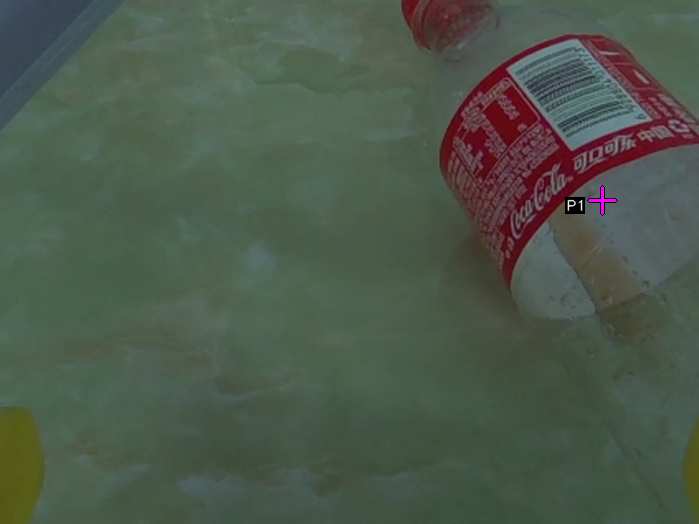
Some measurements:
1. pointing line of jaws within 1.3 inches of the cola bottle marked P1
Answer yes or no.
No
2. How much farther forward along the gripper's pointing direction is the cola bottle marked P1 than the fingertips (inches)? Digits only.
2.2
